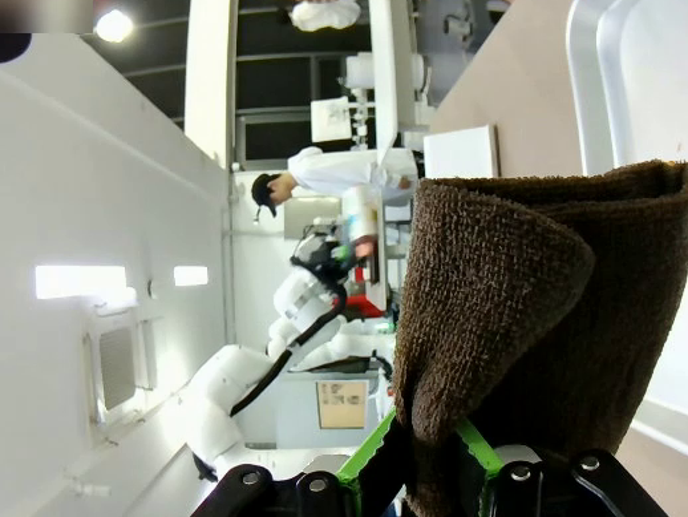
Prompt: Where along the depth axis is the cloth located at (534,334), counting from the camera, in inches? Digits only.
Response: 3.9

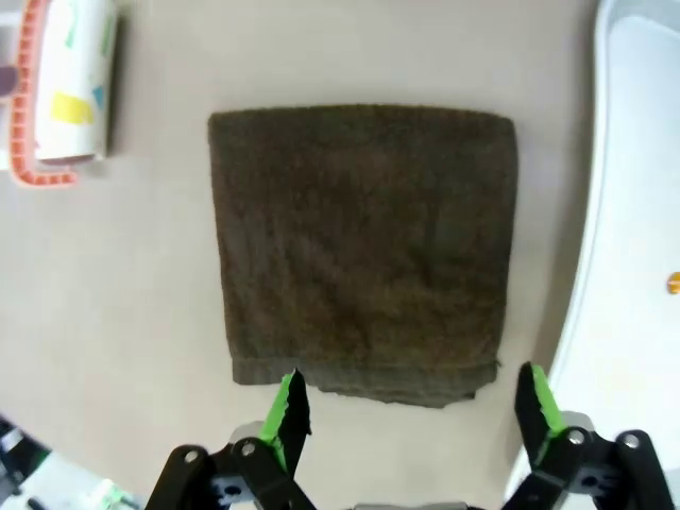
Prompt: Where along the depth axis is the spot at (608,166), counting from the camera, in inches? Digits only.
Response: 6.5

